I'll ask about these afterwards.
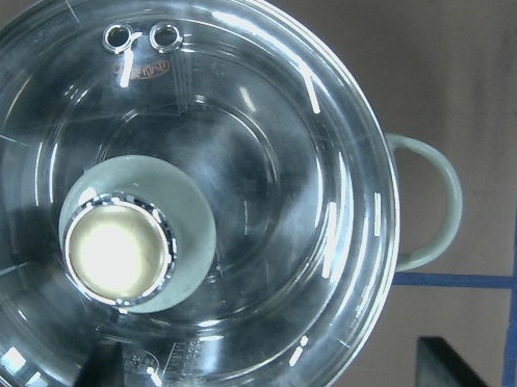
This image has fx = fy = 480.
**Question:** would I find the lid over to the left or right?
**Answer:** left

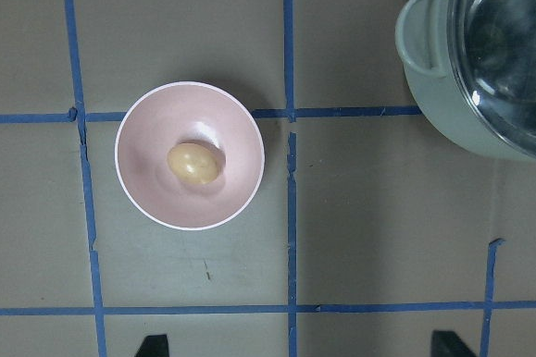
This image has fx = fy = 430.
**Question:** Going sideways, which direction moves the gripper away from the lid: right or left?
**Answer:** left

